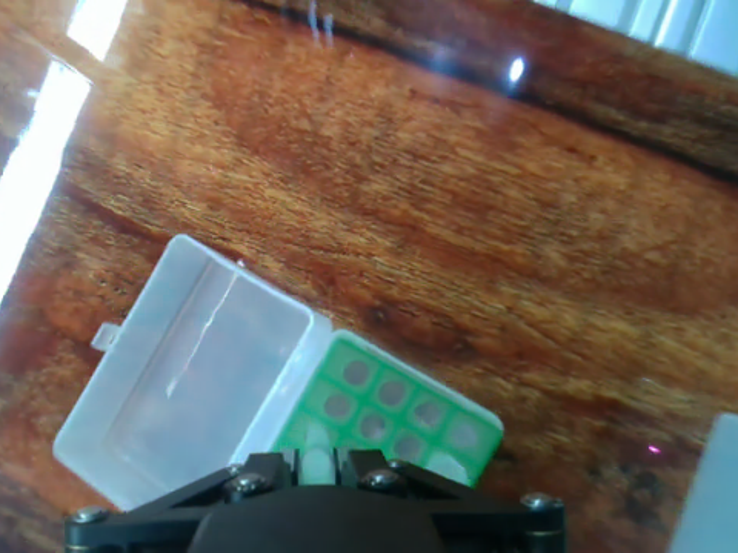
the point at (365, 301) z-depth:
0.428 m.
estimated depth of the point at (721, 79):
0.434 m.
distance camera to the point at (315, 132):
0.427 m.
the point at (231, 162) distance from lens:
0.426 m.
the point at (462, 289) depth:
0.429 m.
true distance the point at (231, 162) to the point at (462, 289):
0.163 m.
